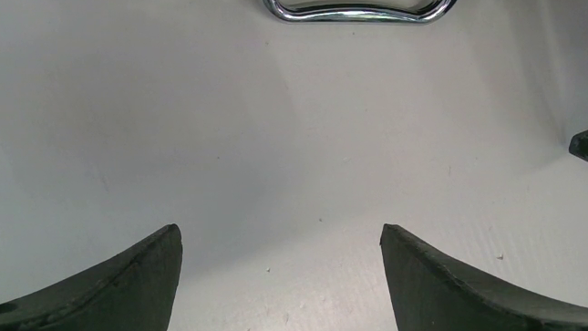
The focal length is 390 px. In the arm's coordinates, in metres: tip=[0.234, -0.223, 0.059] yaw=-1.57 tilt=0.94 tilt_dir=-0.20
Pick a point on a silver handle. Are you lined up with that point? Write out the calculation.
Silver handle: at (356, 8)
Spot straight below the gripper: (255, 224)
Gap right in the image ~ 0.054 m
Gap up in the image ~ 0.116 m
Image right, in the arm's axes = (cos(yaw), sin(yaw)) = (cos(-1.57), sin(-1.57)) = (0.001, -1.000)
Image up, in the arm's axes = (-sin(yaw), cos(yaw)) = (1.000, 0.001)
Move = gap right * image right + gap up * image up = 0.054 * (0.001, -1.000) + 0.116 * (1.000, 0.001) = (0.116, -0.054) m
Target = tip + move = (0.234, -0.223) + (0.116, -0.054) = (0.350, -0.277) m
Length of the move = sqrt(0.116**2 + (-0.054)**2) = 0.128 m
Lined up (within 0.02 m)? 0.128 >= 0.02, so no
